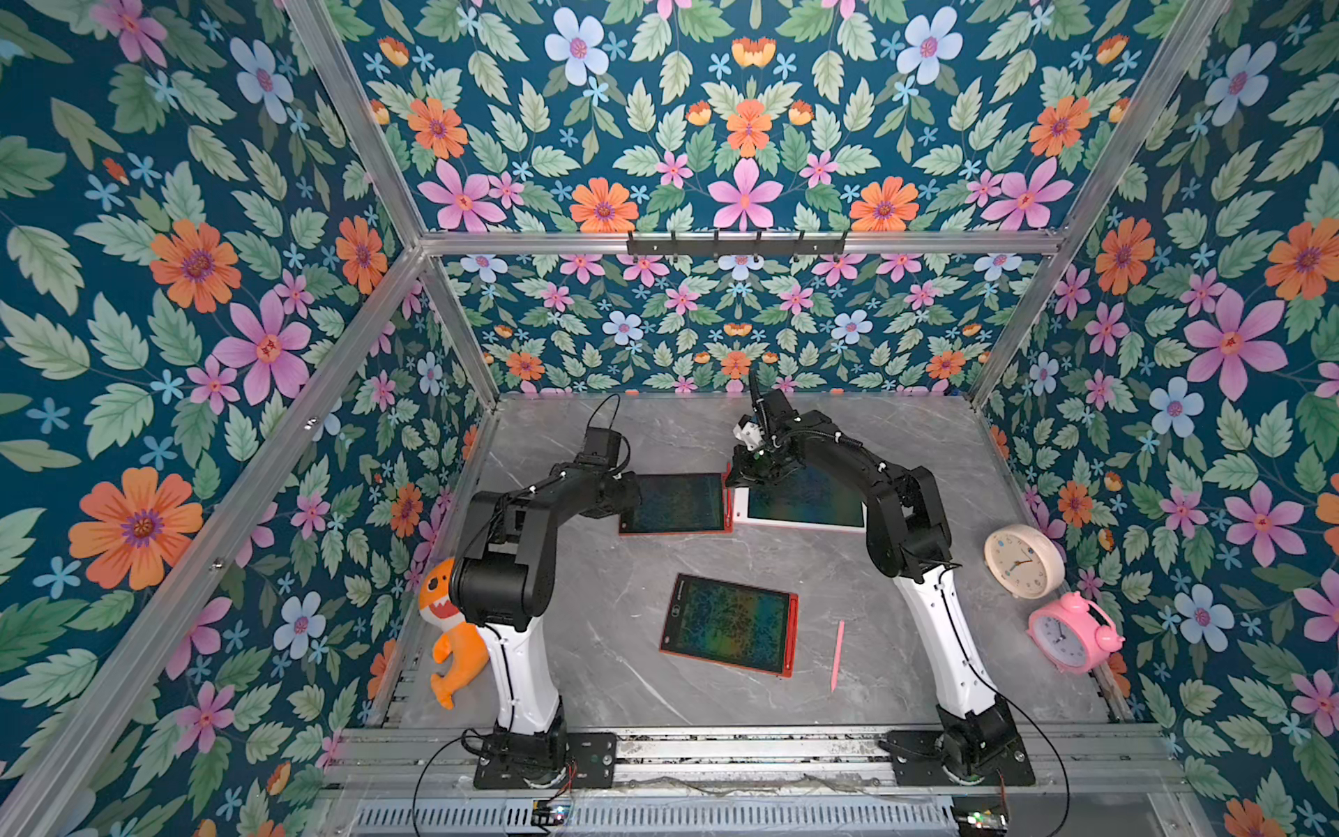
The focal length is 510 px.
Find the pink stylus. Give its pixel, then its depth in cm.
(837, 659), 84.5 cm
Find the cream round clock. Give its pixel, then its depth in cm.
(1025, 561), 87.1 cm
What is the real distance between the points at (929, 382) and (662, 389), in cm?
65.1
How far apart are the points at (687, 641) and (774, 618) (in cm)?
15.5
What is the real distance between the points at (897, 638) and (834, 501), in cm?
28.2
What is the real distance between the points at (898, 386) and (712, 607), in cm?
72.3
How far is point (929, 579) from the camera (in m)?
0.658
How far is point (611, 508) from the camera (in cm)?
89.4
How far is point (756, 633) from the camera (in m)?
0.872
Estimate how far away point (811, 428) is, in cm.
81.2
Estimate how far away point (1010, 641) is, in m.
0.864
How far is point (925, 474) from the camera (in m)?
0.667
